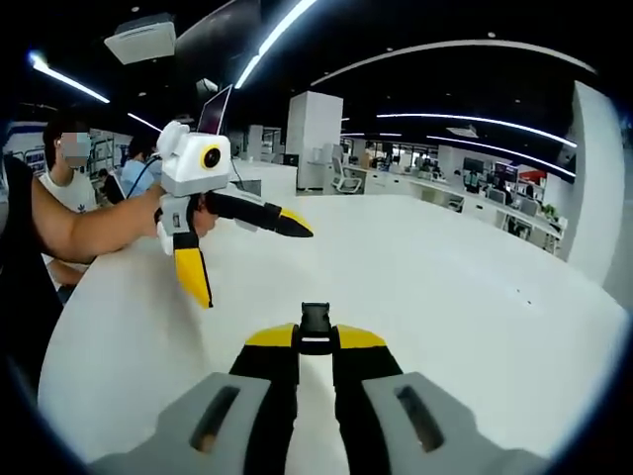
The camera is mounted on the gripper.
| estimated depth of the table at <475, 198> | 1.706 meters |
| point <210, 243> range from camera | 0.327 meters |
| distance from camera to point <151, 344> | 0.126 meters |
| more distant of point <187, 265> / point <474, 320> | point <474, 320> |
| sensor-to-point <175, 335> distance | 0.146 meters |
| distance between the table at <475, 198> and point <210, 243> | 2.356 meters |
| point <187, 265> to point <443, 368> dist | 0.232 meters |
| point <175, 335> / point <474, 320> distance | 0.320 meters |
